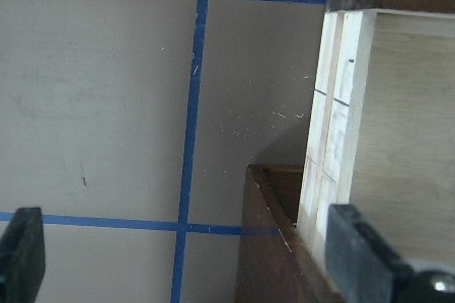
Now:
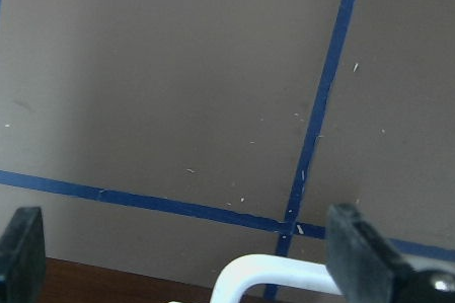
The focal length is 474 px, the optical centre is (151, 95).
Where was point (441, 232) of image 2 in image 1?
out of view
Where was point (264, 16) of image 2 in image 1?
out of view
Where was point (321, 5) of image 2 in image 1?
out of view
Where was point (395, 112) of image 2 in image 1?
out of view
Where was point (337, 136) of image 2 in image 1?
out of view
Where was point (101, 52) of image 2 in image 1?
out of view
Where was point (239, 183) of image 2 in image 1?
out of view
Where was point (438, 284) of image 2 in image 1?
on the gripper
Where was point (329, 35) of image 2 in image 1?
out of view
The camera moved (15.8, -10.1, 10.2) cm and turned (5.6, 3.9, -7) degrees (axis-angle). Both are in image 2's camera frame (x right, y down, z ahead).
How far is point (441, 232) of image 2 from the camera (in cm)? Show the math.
Match in image 1: out of view, so can't triangulate
Depth ≈ 35.6 cm
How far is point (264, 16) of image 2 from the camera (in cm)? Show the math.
Match in image 1: out of view, so can't triangulate
Depth ≈ 33.1 cm
